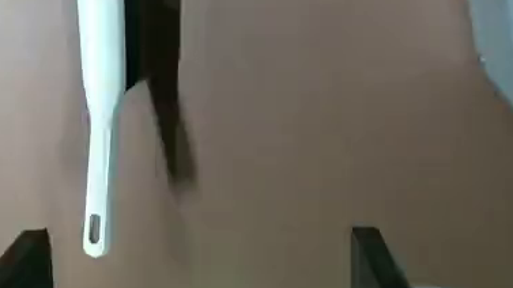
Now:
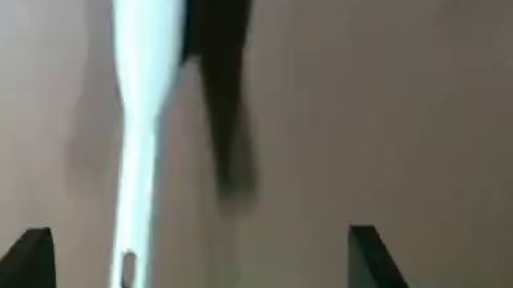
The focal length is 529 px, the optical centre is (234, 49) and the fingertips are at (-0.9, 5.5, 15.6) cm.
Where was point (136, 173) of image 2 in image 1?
[98, 160]
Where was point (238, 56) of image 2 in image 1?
[175, 82]
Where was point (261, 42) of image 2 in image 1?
[191, 72]
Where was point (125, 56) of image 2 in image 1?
[88, 83]
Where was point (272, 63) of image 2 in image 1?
[200, 86]
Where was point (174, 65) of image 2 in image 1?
[123, 89]
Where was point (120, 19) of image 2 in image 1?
[83, 59]
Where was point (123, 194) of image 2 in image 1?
[89, 175]
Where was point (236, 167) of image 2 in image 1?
[180, 163]
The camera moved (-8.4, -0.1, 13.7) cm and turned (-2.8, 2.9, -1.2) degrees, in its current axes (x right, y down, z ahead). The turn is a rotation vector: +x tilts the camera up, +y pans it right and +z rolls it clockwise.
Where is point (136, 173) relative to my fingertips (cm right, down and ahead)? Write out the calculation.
Same point in image 1: (98, 160)
Lens distortion: small
With the camera's turn undone = (98, 160) rotated by (2.8, -2.9, 1.2) degrees = (68, 132)
Parallax in x = 68 − 136 = -68 px
Pixels from centre = 68 − 234 = -166 px
Depth = (focal length × move right − pixels from centre × move ahead) ÷ parallax = (529 × (-8.4) − (-166) × 13.7) ÷ (-68) = (-4443.6 − (-2274.2)) ÷ (-68) = -2169.4 ÷ (-68) = 31.9 cm
Right of the camera = (x − centre x) × depth ÷ focal length = (136 − 234) × 31.9 ÷ 529 = -5.9 cm
Down from the camera = (y − centre y) × depth ÷ focal length = (173 − 49) × 31.9 ÷ 529 = 7.5 cm
Offset = (right, down, depth) − fingertips = (-5.9, 7.5, 31.9) − (-0.9, 5.5, 15.6) = (-5.0, 2.0, 16.3) cm
Would the fingertips close on that exact spot? no
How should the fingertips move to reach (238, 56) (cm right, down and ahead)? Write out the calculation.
Same point in image 1: (175, 82)
Lens distortion: small
With the camera's turn undone = (175, 82) rotated by (2.8, -2.9, 1.2) degrees = (147, 55)
Parallax in x = 147 − 238 = -91 px
Pixels from centre = 147 − 234 = -87 px
Depth = (focal length × move right − pixels from centre × move ahead) ÷ parallax = (529 × (-8.4) − (-87) × 13.7) ÷ (-91) = (-4443.6 − (-1191.9)) ÷ (-91) = -3251.7 ÷ (-91) = 35.7 cm
Right of the camera = (x − centre x) × depth ÷ focal length = (238 − 234) × 35.7 ÷ 529 = 0.3 cm
Down from the camera = (y − centre y) × depth ÷ focal length = (56 − 49) × 35.7 ÷ 529 = 0.5 cm
Offset = (right, down, depth) − fingertips = (0.3, 0.5, 35.7) − (-0.9, 5.5, 15.6) = (1.2, -5.0, 20.1) cm
Would the fingertips close on that exact spot? no
